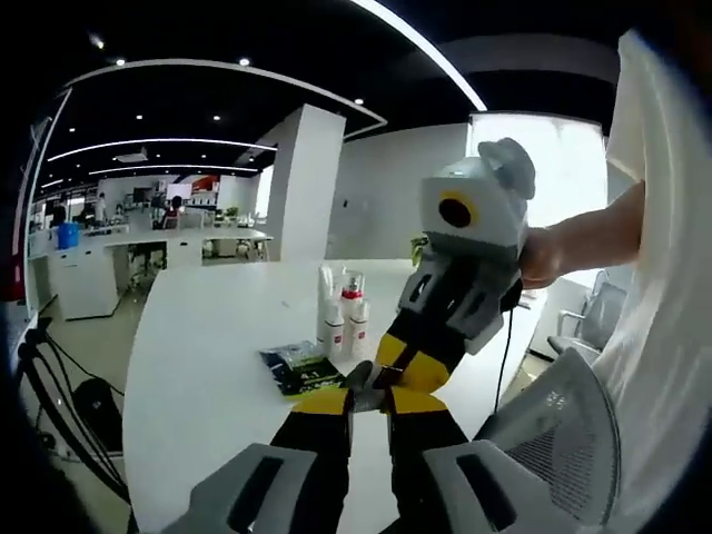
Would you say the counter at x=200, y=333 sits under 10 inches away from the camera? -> Nope
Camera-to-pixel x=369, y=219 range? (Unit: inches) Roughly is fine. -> 138 inches
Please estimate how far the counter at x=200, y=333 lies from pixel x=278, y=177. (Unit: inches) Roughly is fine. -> 115 inches
